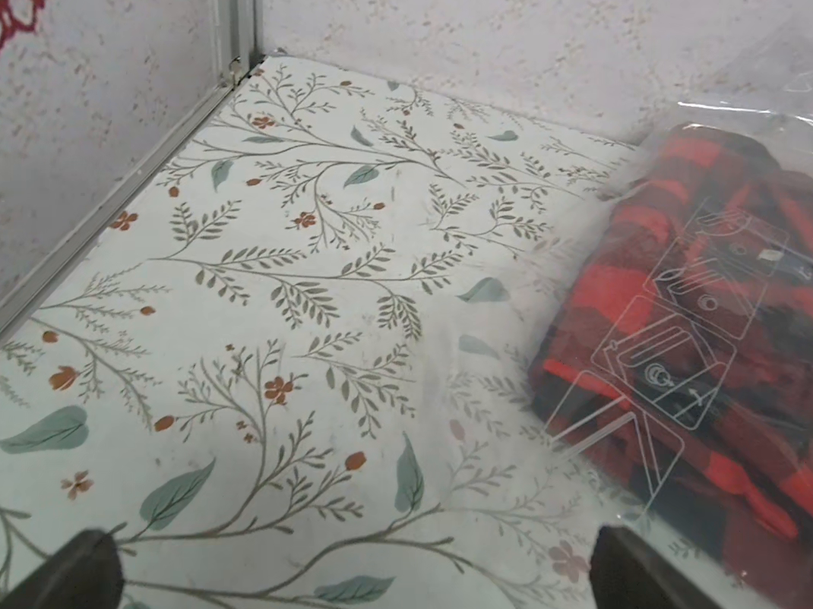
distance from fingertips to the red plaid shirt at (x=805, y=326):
269 mm
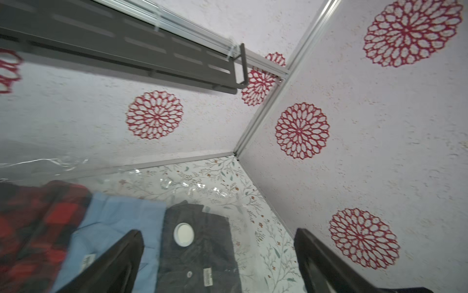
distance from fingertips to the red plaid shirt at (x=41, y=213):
439 mm
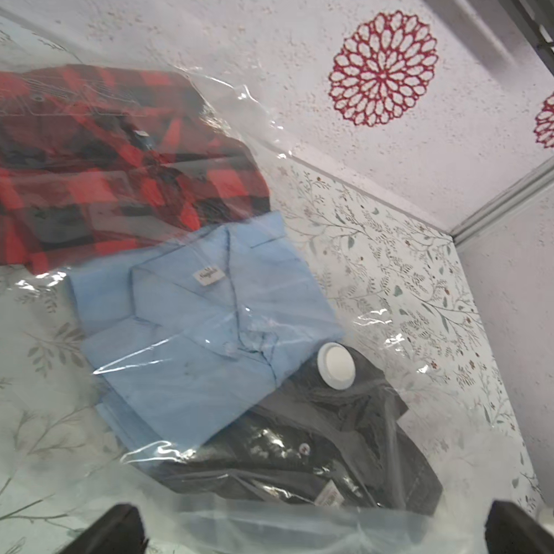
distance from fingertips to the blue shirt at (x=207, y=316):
307 mm
